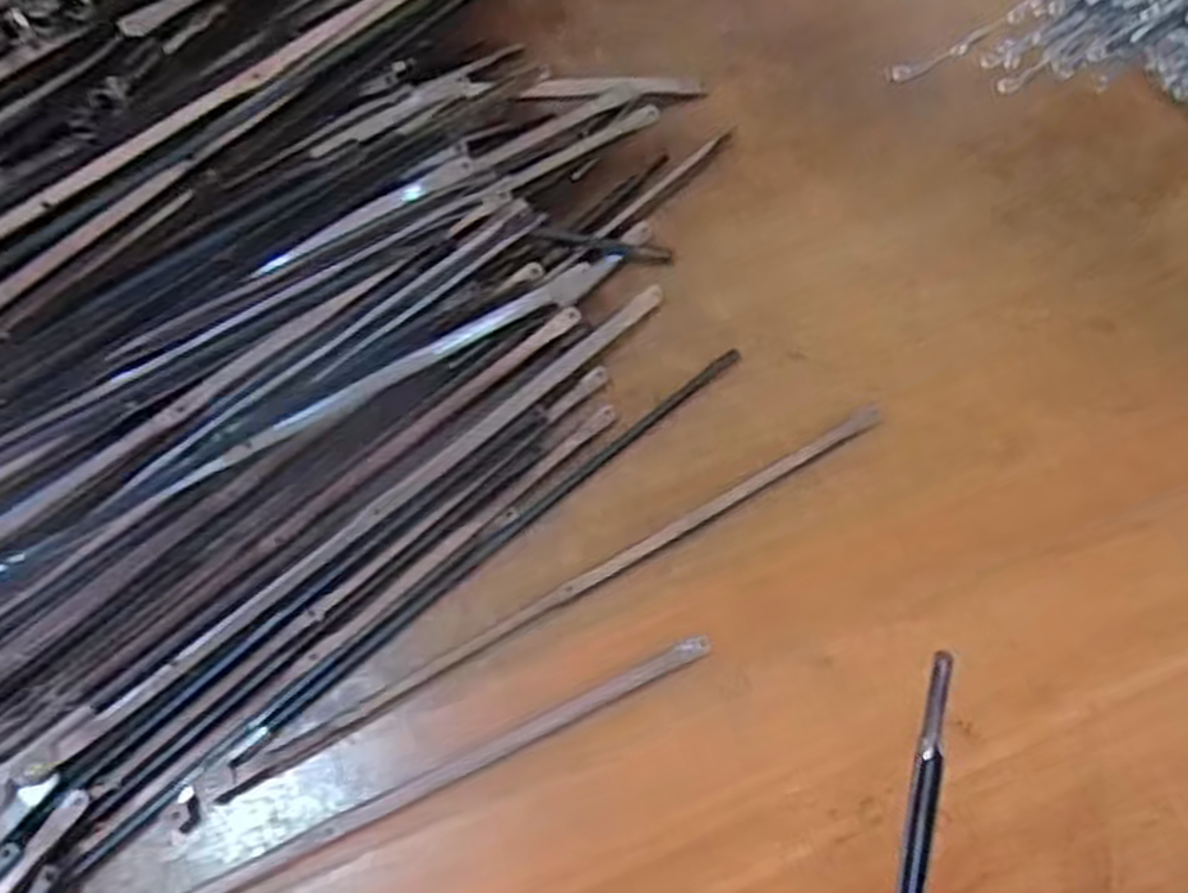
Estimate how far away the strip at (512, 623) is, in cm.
24.2
